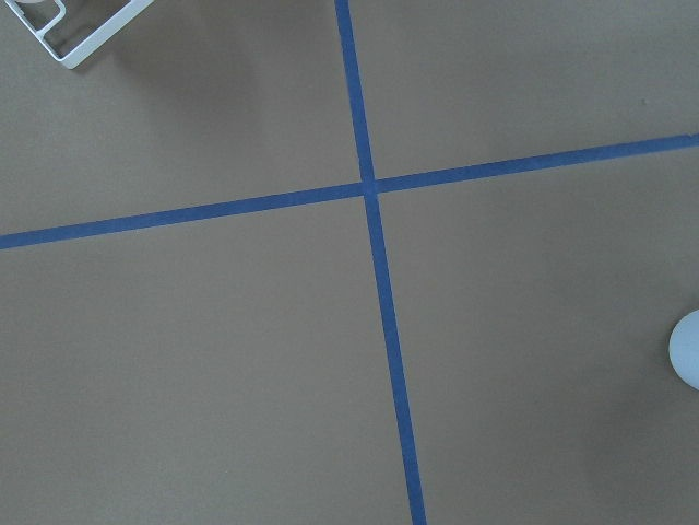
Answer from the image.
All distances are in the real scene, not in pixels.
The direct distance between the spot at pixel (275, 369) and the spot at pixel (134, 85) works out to 23.2 centimetres.
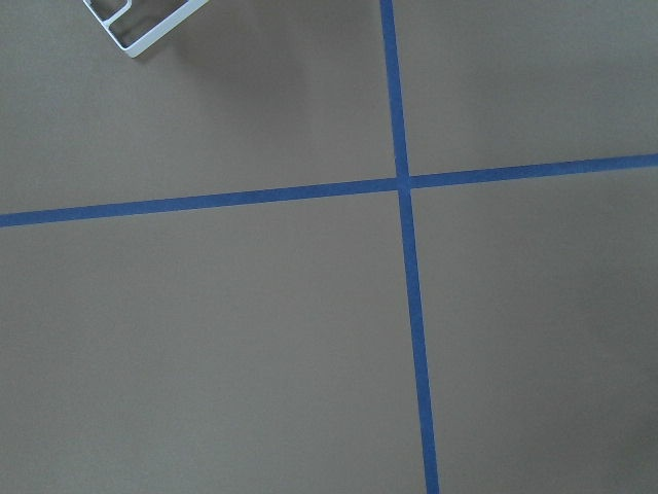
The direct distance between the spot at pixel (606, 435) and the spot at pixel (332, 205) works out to 28.0 centimetres.
